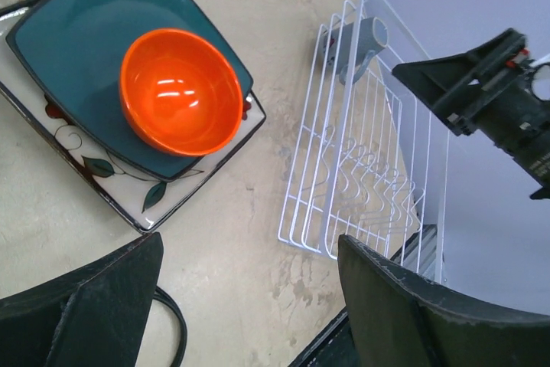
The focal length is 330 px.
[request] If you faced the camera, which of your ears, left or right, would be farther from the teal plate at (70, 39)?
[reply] Left.
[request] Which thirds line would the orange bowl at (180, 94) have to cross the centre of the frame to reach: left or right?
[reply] Right.
